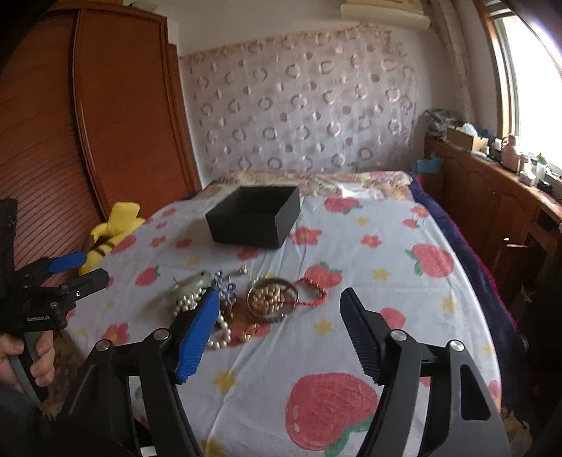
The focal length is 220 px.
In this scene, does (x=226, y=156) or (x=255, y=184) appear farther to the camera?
(x=226, y=156)

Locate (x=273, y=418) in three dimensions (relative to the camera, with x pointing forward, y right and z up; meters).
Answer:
(0.131, -0.005, -0.149)

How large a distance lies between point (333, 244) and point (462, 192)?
5.163 feet

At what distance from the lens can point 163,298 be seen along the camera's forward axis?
26.3 centimetres

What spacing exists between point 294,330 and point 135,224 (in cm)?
76.9

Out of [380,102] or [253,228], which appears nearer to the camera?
[253,228]

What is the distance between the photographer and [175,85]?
106.7cm

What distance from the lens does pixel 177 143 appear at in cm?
122.3

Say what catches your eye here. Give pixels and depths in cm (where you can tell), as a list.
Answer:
- red cord bracelet (313, 290)
- pearl strand (219, 333)
- wooden wardrobe (106, 115)
- bedspread (368, 281): 25.1 cm

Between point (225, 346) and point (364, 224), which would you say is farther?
point (364, 224)

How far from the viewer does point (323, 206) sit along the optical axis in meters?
0.441

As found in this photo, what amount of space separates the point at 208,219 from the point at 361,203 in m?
0.306

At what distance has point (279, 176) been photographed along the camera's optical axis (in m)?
1.487

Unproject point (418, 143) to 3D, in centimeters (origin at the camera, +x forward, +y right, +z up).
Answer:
(169.8, 138.5, 93.9)

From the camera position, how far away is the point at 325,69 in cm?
152.6

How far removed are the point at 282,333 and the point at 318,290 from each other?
0.231 ft

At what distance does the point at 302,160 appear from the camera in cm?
208.6

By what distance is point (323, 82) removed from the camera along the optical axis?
1.611m
